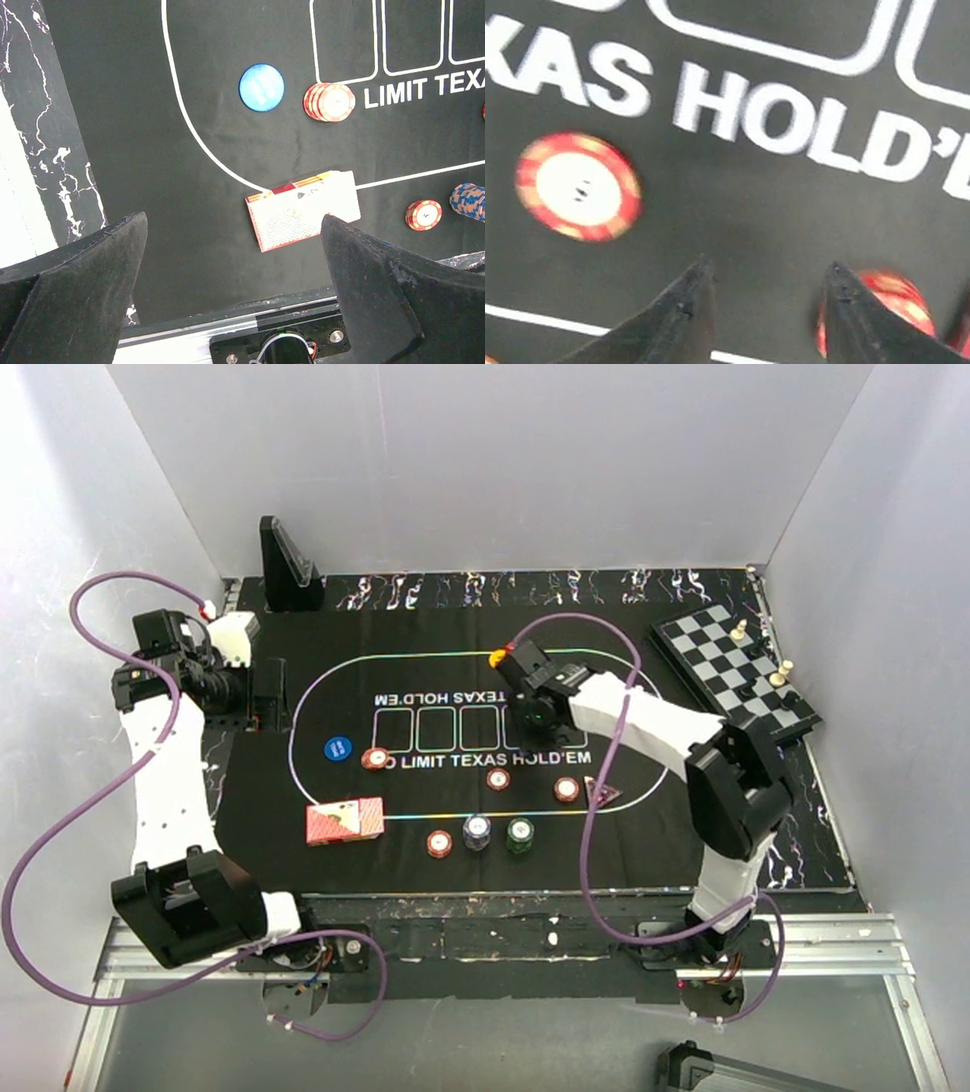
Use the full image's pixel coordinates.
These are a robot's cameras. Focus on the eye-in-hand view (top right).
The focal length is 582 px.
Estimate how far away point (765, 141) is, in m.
0.195
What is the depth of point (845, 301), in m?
0.114
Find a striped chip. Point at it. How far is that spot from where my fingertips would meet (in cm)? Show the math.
Where the fingertips would meet: at (768, 275), depth ≈ 14.9 cm
Striped chip: at (578, 187), depth ≈ 20.0 cm
Forward = object depth - fingertip depth = 20.0 - 14.9 = 5.1 cm
Right of the fingertips ≈ -6.6 cm
Down from the fingertips ≈ -2.4 cm
Distance = sqrt(forward^2 + right^2 + down^2) = sqrt(5.1^2 + (-6.6)^2 + (-2.4)^2) = 8.7 cm
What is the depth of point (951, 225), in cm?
20.9
